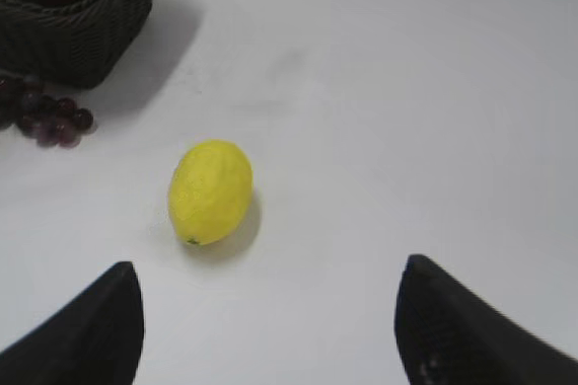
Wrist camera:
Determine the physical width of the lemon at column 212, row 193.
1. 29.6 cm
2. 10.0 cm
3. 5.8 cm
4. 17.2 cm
3
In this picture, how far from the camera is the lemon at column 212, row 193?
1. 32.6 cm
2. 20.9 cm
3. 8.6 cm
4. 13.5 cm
1
